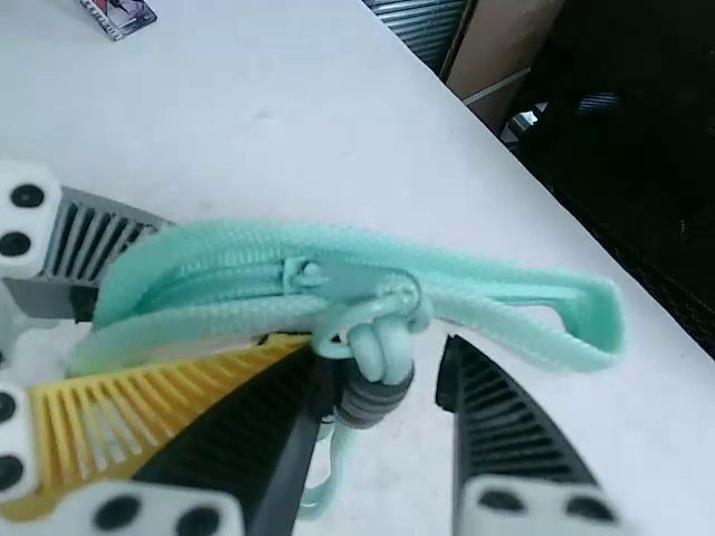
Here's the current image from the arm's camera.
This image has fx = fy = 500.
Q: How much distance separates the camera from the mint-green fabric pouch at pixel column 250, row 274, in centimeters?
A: 11 cm
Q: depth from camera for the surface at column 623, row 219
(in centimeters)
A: 62 cm
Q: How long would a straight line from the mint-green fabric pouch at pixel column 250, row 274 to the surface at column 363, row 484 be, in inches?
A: 9 in
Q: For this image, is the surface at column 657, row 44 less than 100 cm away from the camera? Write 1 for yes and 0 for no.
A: 1
